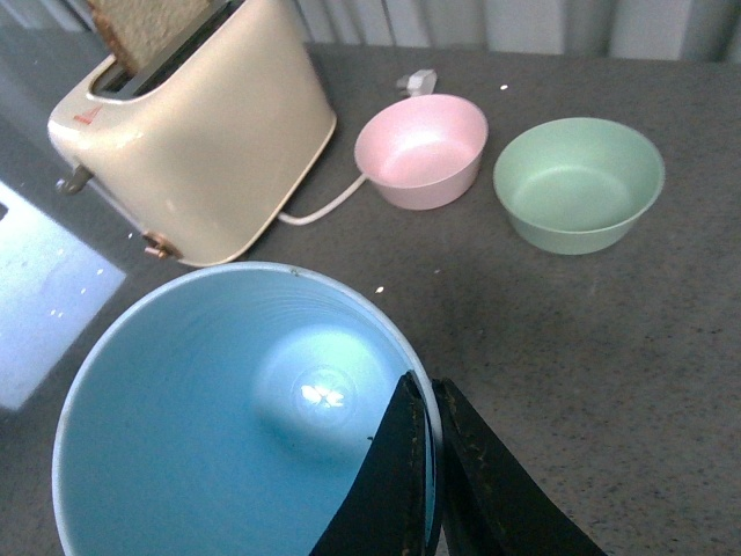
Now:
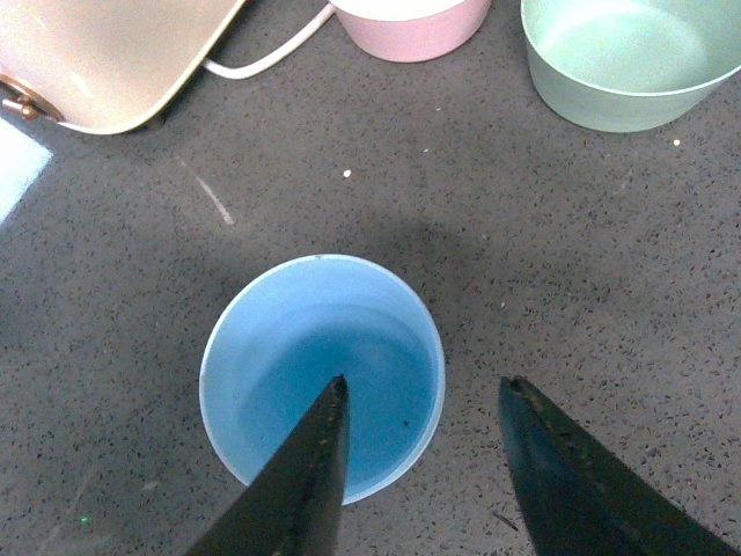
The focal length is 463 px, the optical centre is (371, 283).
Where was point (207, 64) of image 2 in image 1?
[280, 215]
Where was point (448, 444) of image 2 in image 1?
hidden
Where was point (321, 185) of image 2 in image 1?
hidden
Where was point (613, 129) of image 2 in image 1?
[568, 252]
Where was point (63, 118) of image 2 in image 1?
[182, 257]
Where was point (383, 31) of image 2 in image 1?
[403, 193]
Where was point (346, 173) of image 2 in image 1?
[380, 289]
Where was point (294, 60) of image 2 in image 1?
[341, 210]
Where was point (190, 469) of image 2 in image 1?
hidden
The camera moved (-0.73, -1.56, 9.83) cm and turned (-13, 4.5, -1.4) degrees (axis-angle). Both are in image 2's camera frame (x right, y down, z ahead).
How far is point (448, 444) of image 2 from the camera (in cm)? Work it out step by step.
Same point in image 1: hidden, so can't triangulate
Depth by eye: about 22.2 cm
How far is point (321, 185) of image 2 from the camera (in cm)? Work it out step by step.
Same point in image 1: hidden, so can't triangulate
Depth by eye: about 27.8 cm
